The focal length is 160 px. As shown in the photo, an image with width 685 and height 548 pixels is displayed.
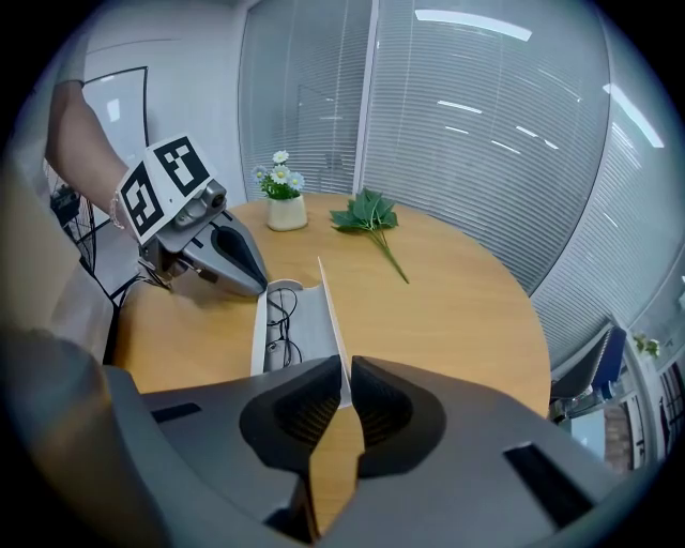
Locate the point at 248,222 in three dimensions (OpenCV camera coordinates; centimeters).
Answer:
(-29.1, -16.3, 44.4)

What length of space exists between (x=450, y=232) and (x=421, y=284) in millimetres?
389

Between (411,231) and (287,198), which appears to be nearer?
(287,198)

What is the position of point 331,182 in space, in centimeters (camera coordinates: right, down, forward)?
(-7.3, -55.7, 89.4)

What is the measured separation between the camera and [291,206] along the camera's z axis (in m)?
0.371

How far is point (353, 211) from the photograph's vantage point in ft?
1.297

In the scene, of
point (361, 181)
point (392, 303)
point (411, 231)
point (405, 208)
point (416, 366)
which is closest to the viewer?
point (416, 366)

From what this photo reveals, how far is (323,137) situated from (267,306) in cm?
99.8

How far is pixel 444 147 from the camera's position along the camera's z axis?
0.526 m

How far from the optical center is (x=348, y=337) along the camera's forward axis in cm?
18.9

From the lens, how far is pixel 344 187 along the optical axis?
0.874 metres

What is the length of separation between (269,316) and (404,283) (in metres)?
0.223

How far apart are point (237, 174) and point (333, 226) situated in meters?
1.407

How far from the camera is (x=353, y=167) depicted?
2.572 feet

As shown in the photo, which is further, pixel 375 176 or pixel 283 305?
pixel 375 176

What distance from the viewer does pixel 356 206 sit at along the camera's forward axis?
0.394 meters

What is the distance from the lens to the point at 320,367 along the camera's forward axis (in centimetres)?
9.0

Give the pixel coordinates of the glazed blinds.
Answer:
(471, 24)
